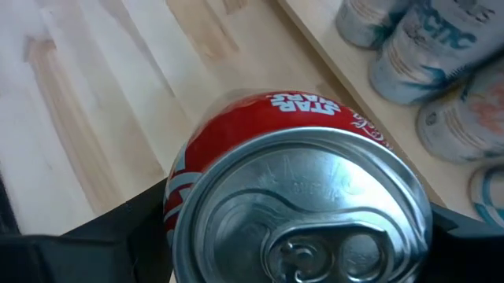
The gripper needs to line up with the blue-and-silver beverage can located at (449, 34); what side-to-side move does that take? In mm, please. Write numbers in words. ninety-nine millimetres right
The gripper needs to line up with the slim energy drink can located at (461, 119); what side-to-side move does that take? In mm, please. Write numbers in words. one hundred twenty-eight millimetres right
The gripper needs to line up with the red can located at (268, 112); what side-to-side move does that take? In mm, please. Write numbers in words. six millimetres left
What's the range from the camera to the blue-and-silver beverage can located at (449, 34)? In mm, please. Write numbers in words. one hundred thirty-nine millimetres
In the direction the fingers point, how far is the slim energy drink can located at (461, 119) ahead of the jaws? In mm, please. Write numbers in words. sixty-five millimetres
